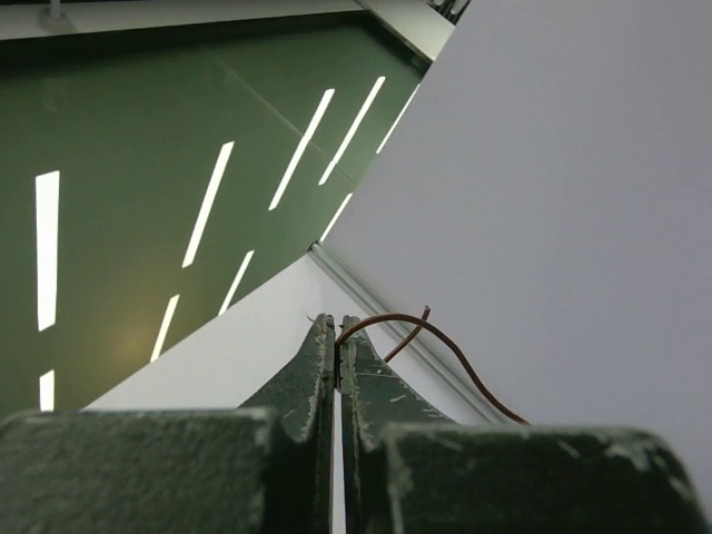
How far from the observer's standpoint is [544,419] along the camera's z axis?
947 mm

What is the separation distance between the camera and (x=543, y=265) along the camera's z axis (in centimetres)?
81.6

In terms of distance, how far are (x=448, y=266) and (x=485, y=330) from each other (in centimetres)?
14.6

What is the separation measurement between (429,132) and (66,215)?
0.85m

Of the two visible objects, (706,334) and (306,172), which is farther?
(306,172)

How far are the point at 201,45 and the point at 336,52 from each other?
75.9 cm

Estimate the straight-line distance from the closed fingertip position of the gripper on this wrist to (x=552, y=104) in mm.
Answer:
674

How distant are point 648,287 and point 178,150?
4.078 feet

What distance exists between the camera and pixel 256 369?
2.808 ft

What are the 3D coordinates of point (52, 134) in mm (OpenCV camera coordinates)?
(-778, -341, 1196)

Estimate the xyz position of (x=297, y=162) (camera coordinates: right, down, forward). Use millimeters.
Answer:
(-209, -370, 1704)

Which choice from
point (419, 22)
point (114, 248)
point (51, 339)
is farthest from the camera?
point (419, 22)

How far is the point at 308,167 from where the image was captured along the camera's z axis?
1713mm

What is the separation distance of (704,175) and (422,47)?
235.3cm

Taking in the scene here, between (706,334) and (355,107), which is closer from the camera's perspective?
(706,334)

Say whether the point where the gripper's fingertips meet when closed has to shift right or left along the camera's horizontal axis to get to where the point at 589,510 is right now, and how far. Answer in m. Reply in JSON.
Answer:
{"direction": "right", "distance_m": 0.020}

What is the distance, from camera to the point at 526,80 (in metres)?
0.71

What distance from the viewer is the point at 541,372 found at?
2.971 feet

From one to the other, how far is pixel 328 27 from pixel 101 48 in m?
1.29

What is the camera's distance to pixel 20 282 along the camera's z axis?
92.0 centimetres

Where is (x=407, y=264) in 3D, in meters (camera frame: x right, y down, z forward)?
(0.103, -0.006, 0.975)

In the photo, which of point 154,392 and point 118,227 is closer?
point 154,392

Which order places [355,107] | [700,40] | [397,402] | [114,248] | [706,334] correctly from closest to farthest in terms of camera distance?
1. [397,402]
2. [700,40]
3. [706,334]
4. [114,248]
5. [355,107]

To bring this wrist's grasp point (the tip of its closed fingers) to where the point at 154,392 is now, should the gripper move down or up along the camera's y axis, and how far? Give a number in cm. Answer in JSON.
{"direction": "down", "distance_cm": 17.9}

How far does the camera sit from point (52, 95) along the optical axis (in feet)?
4.16

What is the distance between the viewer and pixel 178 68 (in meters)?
1.64

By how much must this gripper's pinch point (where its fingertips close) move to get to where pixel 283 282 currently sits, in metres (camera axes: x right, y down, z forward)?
(-0.148, 0.012, 0.858)
